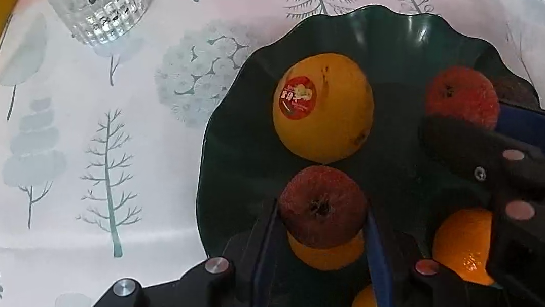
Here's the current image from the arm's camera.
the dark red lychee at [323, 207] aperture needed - 3.1 cm
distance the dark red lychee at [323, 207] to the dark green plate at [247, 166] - 6.5 cm
